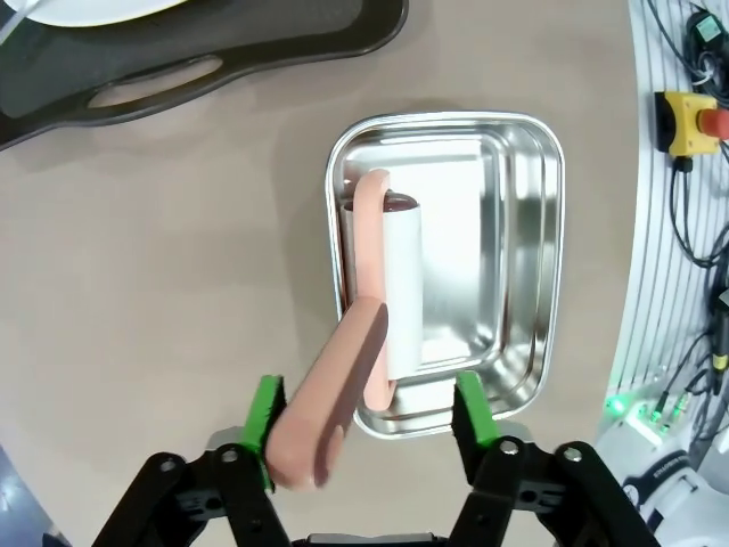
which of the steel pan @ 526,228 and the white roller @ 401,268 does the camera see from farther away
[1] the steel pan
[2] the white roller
[1] the steel pan

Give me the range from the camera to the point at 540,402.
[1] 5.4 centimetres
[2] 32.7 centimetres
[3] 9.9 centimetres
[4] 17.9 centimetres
[2] 32.7 centimetres

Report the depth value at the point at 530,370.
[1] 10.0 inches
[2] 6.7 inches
[1] 10.0 inches

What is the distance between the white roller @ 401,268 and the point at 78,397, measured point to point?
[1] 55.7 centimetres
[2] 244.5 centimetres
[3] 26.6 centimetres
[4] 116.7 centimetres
[3] 26.6 centimetres

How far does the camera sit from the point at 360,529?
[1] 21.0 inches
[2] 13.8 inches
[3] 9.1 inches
[2] 13.8 inches

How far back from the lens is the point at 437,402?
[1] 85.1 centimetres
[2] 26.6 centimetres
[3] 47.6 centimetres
[2] 26.6 centimetres

